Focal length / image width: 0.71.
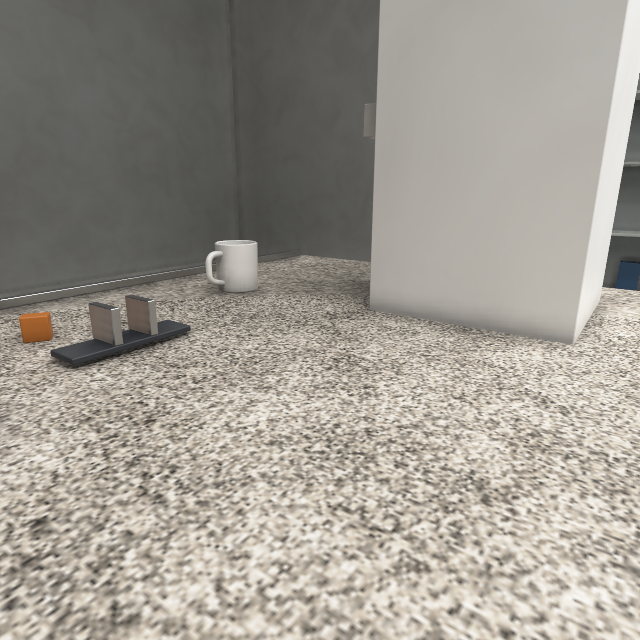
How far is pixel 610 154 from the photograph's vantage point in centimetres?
58.0

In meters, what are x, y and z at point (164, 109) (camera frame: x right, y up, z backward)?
(-1.909, 2.584, -5.691)

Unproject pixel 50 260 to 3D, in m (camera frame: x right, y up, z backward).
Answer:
(-2.849, 0.629, -4.902)

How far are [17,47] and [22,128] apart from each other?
0.72 metres

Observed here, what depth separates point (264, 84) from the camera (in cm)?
616.5

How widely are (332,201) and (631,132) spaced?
3.50m

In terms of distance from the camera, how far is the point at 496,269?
0.63 meters

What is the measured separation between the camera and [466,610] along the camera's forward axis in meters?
0.22

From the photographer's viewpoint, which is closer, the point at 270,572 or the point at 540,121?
the point at 270,572

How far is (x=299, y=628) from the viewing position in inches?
8.25

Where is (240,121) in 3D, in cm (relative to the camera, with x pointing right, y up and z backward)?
(-112.2, 280.2, -654.5)

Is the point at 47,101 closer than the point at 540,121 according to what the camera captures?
No

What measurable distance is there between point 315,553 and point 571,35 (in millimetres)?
596

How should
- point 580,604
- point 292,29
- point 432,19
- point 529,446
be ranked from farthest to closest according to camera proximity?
point 292,29 → point 432,19 → point 529,446 → point 580,604

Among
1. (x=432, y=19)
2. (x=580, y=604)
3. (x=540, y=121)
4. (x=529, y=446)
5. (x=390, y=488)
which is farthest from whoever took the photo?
(x=432, y=19)

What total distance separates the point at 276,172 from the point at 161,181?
5.002 feet

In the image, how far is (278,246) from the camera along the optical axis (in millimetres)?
6645

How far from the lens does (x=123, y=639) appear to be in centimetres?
20.4

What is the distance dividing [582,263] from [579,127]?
0.518 feet

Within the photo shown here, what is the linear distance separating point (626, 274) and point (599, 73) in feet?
10.22

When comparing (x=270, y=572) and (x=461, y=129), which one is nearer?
(x=270, y=572)

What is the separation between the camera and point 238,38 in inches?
245.95

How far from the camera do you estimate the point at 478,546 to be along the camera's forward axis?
0.847ft
